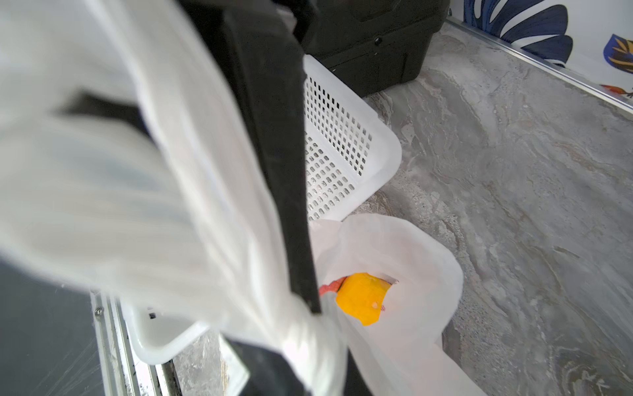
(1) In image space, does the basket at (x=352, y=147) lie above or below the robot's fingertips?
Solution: The basket at (x=352, y=147) appears above the robot's fingertips in the picture.
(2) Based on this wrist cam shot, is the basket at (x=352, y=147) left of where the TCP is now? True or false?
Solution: false
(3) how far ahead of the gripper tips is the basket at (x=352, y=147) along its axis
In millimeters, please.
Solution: The basket at (x=352, y=147): 244 mm.
